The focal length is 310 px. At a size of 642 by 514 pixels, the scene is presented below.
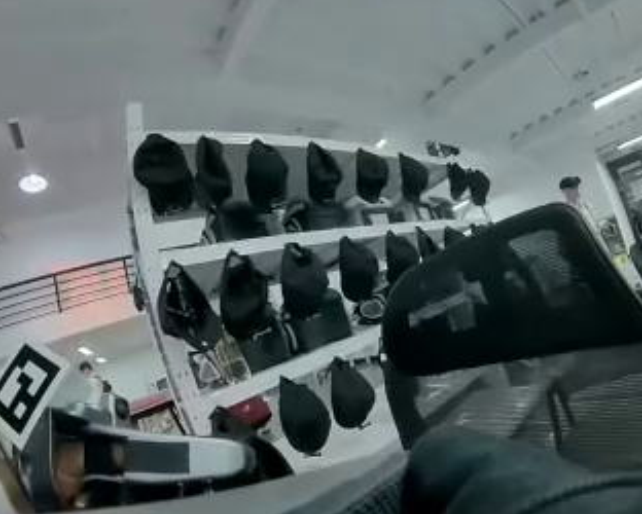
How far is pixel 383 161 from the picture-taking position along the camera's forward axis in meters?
1.435

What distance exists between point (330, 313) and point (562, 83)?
152.21 inches

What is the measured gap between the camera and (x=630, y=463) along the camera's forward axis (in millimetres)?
172

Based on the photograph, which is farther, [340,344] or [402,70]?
[402,70]

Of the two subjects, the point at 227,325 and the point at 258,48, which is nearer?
the point at 227,325

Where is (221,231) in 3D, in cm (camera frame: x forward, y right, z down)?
(123.0, -38.0, -10.0)

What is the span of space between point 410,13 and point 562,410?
2.561 m

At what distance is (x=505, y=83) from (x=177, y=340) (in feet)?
11.931

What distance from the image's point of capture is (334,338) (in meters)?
1.334

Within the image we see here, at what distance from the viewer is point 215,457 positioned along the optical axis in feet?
0.585

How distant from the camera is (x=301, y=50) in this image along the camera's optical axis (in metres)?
2.136

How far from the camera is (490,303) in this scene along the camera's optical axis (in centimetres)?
34.0

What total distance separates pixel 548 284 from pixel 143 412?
239.4 centimetres

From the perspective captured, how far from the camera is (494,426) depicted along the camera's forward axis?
0.341 metres

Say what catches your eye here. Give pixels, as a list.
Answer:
- black soft fabric bag [521, 504]

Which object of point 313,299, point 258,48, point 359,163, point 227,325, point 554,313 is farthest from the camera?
point 258,48

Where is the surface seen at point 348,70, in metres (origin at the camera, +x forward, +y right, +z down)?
(2.432, 0.153, -1.523)

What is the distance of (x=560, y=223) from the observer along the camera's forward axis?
0.247m
